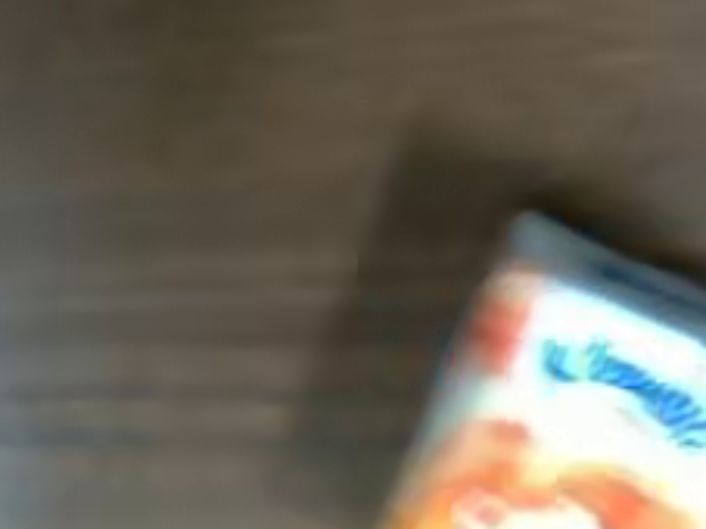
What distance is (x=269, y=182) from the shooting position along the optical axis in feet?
0.556

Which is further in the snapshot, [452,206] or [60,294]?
[60,294]

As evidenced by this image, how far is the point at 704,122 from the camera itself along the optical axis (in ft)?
0.494

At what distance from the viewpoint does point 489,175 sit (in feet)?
0.528

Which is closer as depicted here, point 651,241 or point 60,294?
point 651,241

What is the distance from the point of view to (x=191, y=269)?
7.04 inches

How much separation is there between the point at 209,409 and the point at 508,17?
0.289 ft

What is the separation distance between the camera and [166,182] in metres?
0.174

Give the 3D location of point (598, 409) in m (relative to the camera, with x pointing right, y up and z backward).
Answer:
(0.036, -0.021, -0.143)

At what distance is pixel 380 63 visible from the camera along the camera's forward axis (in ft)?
0.521

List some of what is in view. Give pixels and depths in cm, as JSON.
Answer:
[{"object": "carton", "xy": [589, 477], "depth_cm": 14.7}]

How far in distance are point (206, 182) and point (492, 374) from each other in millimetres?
59

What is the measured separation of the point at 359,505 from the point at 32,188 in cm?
8.1

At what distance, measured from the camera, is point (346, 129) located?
16.4 centimetres

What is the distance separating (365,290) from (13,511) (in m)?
0.091

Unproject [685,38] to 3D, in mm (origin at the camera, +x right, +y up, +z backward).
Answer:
(49, 33, -147)

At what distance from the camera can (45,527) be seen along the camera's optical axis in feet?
0.680
